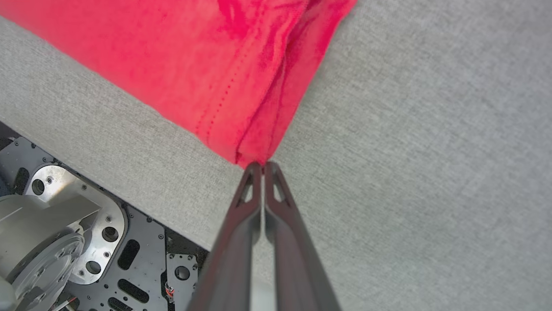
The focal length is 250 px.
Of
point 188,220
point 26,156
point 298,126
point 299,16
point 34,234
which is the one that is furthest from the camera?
point 26,156

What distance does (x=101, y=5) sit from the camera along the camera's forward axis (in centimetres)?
12.5

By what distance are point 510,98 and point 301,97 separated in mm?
108

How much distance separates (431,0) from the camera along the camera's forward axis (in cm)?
12.3

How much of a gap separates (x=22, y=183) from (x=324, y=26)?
0.545 meters

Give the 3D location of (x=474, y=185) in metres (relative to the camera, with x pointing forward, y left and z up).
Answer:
(0.144, -0.110, -0.017)

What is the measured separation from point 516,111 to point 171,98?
18.4 cm

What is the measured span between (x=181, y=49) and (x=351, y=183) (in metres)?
0.119

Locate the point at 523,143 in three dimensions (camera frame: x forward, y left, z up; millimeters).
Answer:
(137, -132, 7)

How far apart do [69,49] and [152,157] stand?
0.079m

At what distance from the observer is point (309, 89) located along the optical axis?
13.5 centimetres

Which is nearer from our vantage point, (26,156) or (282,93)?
(282,93)

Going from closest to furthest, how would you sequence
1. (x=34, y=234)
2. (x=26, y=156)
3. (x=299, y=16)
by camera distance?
1. (x=299, y=16)
2. (x=34, y=234)
3. (x=26, y=156)

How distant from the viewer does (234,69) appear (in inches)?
4.99

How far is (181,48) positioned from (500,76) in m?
0.165

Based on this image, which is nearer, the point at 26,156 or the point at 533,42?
the point at 533,42

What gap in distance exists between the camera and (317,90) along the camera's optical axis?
135 mm

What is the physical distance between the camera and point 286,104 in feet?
0.433

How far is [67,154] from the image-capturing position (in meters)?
0.163

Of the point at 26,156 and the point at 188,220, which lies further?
the point at 26,156

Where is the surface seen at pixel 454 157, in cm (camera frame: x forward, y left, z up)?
(14.0, -9.7, -0.1)

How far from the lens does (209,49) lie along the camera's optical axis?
0.127m

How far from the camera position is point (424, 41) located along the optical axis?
5.03 inches
